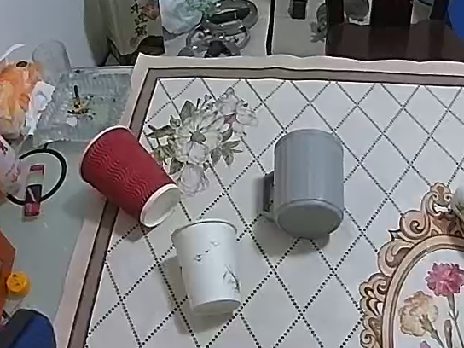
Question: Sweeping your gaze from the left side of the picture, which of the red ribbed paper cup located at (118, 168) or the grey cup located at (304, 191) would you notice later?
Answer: the grey cup

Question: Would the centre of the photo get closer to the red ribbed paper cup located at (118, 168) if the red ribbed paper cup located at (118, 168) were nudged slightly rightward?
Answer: yes

